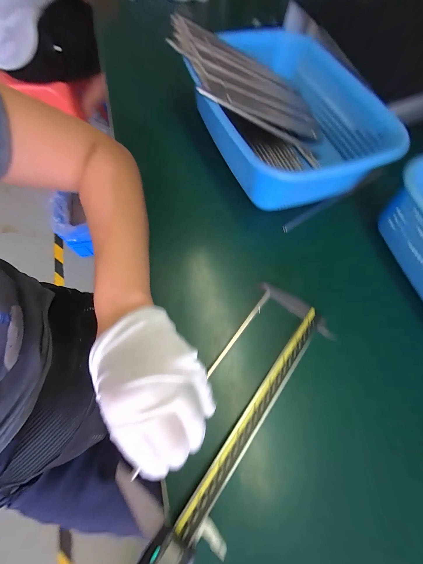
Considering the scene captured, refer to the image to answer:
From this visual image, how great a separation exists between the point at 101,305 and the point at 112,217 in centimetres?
8.8

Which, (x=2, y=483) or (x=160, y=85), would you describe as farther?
(x=160, y=85)

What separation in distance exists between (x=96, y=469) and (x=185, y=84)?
22.12 inches

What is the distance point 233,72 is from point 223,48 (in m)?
0.037

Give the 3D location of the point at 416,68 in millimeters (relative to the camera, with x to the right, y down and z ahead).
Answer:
(464, -483, 500)

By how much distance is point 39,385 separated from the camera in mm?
263

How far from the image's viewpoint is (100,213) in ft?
0.698

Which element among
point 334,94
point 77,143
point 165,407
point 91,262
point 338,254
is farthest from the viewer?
point 91,262

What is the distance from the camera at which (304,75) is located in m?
0.335

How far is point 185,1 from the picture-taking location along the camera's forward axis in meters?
0.455

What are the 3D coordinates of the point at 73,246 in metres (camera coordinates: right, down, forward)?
(-0.578, -0.148, 0.921)

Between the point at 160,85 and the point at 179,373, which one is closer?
the point at 179,373

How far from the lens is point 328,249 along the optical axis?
1.327 ft

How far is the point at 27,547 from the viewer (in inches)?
12.35

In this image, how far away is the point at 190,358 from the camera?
17.5 cm

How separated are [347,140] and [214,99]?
208 millimetres

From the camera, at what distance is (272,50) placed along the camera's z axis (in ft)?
1.041

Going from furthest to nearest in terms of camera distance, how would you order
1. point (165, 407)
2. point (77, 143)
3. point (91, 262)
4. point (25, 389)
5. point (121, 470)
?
point (91, 262) > point (25, 389) > point (77, 143) > point (121, 470) > point (165, 407)

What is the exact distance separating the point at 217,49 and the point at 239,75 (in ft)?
0.126

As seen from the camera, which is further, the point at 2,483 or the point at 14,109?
the point at 2,483

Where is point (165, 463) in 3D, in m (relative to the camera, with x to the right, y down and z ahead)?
(-0.035, 0.137, 0.166)

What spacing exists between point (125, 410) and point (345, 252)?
16.40 inches

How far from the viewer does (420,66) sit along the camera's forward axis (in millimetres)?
490
